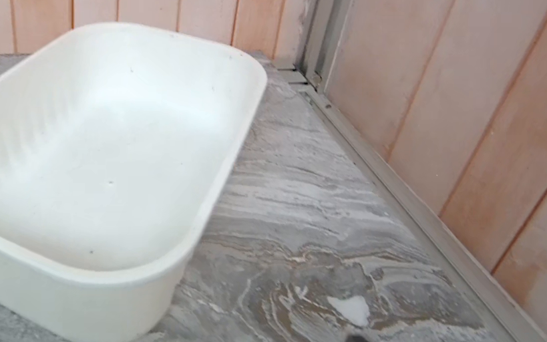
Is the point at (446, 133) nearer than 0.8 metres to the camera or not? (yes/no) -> yes
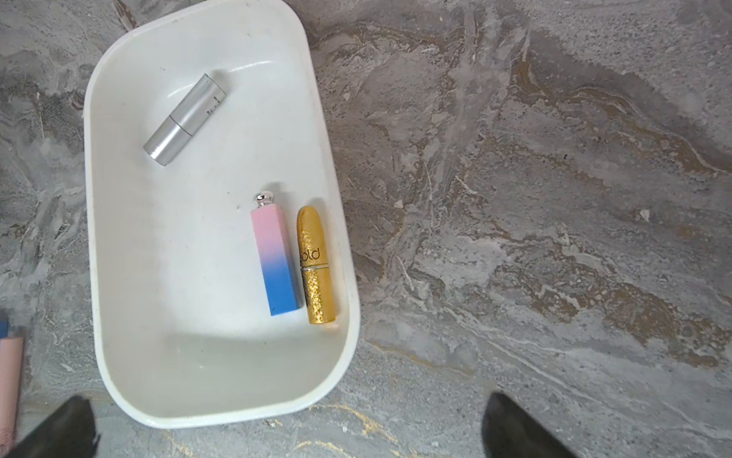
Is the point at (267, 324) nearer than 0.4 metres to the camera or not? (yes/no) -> yes
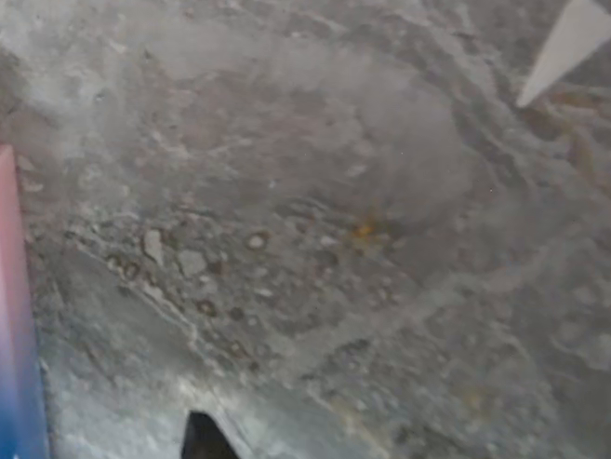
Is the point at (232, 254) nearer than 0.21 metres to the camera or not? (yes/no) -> yes
